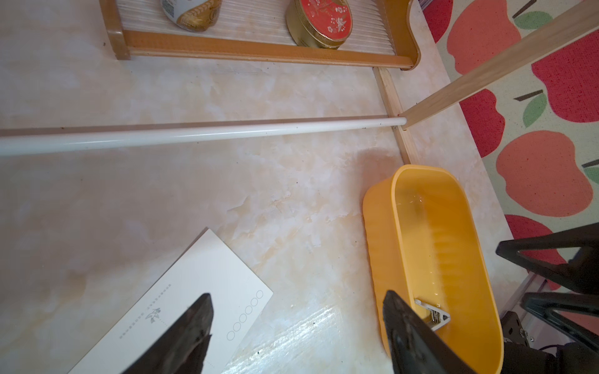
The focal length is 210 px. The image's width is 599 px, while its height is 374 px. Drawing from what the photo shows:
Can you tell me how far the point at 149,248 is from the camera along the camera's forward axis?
18.5cm

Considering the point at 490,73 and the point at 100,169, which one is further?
the point at 490,73

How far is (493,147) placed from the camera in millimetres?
549

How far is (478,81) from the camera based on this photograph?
27.1 cm

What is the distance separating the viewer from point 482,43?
1.756ft

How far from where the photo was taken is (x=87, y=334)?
157 mm

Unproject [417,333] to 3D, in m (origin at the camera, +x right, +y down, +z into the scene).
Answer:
(0.040, 0.047, 0.069)

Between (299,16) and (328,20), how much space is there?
0.147 ft

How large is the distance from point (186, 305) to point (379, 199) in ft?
0.761

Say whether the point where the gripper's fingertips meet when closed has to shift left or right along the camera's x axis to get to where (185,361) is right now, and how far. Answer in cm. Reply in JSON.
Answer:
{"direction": "left", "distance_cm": 3.9}

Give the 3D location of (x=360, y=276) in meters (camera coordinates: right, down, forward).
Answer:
(0.085, 0.114, 0.275)

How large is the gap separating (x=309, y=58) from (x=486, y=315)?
0.404 metres

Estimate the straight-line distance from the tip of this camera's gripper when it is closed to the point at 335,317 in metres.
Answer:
0.185

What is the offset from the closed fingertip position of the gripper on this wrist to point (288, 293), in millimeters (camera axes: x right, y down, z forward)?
(-8, 62, 132)

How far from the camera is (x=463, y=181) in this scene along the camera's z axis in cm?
44.8

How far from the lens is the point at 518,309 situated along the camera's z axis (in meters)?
0.421

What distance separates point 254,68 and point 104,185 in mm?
208

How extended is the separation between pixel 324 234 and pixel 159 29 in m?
0.293

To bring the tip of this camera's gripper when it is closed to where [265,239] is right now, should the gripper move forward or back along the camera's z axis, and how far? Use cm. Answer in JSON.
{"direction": "forward", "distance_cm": 13.6}

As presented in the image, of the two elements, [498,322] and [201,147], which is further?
[498,322]

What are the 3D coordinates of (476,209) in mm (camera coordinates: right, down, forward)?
(386, 52, 445)

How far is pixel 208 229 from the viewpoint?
20.9 centimetres

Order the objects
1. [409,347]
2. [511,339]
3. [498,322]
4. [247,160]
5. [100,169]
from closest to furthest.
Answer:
1. [409,347]
2. [100,169]
3. [247,160]
4. [498,322]
5. [511,339]

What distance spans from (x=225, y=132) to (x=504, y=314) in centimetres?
57.5

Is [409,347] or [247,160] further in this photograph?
[247,160]

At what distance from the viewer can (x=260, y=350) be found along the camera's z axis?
203mm

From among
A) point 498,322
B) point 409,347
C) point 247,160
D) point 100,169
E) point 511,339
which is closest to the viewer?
point 409,347
